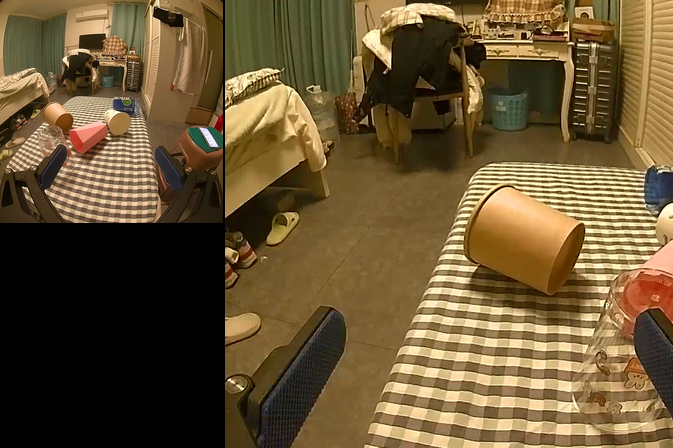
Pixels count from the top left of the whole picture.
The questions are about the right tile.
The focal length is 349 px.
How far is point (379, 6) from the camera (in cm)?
249.9
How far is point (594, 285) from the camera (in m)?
0.319
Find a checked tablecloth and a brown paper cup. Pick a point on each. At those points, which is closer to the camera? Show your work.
Checked tablecloth: at (503, 389), depth: about 22.1 cm
Brown paper cup: at (523, 240), depth: about 28.8 cm
Comparison: 22.1 < 28.8
Closer: checked tablecloth
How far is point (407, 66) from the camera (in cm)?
150.2
